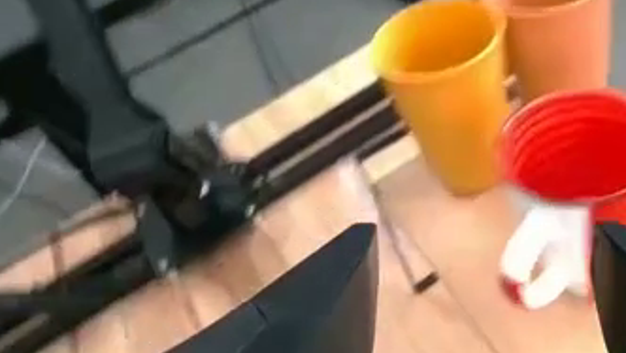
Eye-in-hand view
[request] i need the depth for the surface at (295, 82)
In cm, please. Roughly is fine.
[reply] 247 centimeters
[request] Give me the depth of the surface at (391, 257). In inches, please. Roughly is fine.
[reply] 25 inches
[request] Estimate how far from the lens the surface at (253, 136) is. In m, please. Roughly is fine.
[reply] 0.85 meters
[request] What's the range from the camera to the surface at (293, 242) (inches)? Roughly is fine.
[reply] 27 inches
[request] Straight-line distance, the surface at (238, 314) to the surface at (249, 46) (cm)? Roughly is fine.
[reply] 278 centimeters
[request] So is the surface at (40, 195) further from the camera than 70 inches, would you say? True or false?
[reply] True
